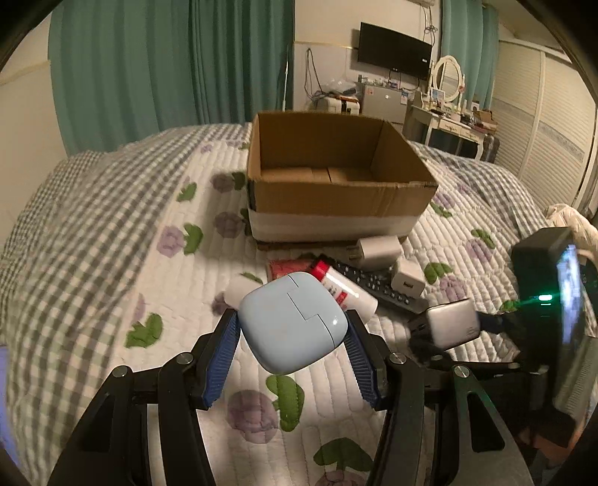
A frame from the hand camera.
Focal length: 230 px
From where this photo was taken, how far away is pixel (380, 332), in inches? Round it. approximately 9 in
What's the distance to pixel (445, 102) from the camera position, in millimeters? approximately 1486 mm
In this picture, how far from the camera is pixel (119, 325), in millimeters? approximately 155 mm
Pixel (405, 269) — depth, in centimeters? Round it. approximately 24 cm
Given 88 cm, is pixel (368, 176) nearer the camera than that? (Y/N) Y
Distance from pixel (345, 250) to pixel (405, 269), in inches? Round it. approximately 3 in
